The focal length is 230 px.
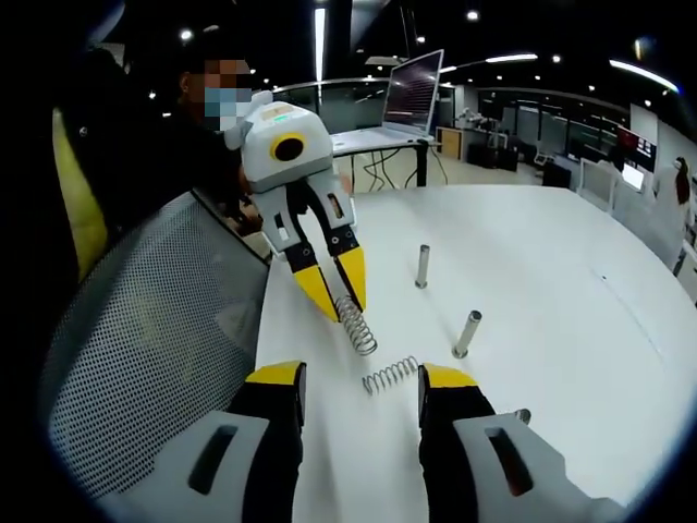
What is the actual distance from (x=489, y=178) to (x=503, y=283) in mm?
3961

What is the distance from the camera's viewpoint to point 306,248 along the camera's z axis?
0.179m

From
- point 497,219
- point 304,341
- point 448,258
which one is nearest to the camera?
point 304,341

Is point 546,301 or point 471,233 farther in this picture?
point 471,233

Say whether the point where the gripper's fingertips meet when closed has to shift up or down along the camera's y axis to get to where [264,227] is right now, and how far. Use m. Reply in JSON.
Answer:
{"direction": "up", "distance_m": 0.094}

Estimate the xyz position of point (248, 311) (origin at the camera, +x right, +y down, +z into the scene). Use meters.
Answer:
(-0.144, 0.061, 0.279)

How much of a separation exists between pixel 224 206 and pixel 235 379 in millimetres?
229

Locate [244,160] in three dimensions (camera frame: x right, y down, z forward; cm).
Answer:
(-8.8, -8.2, 15.2)

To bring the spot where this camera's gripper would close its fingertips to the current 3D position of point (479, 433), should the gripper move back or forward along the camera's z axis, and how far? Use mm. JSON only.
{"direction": "back", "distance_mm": 78}

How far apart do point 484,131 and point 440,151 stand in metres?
1.127

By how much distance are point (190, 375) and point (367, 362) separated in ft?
0.574

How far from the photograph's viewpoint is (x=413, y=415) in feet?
0.533

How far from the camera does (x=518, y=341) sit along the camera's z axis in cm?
20.3

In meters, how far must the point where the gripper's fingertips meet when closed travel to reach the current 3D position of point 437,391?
0.055

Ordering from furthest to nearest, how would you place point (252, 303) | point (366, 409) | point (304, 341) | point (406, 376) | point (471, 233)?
point (471, 233) → point (252, 303) → point (304, 341) → point (406, 376) → point (366, 409)

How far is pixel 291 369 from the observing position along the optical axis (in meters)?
0.098

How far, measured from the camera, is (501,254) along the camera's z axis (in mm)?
335

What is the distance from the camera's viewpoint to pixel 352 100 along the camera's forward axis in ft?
13.904

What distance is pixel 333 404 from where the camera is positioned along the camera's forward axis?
178 mm

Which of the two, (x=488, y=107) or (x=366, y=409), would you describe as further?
(x=488, y=107)

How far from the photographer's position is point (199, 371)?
169 millimetres

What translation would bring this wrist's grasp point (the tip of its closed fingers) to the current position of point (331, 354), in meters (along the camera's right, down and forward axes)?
(-0.030, 0.029, 0.097)

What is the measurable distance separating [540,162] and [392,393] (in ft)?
17.064

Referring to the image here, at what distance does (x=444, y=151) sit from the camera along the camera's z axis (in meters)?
4.300

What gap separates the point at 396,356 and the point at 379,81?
5650 millimetres

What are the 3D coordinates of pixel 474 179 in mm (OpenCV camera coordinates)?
(1906, -1400, 3223)

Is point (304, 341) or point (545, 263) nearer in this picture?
point (304, 341)
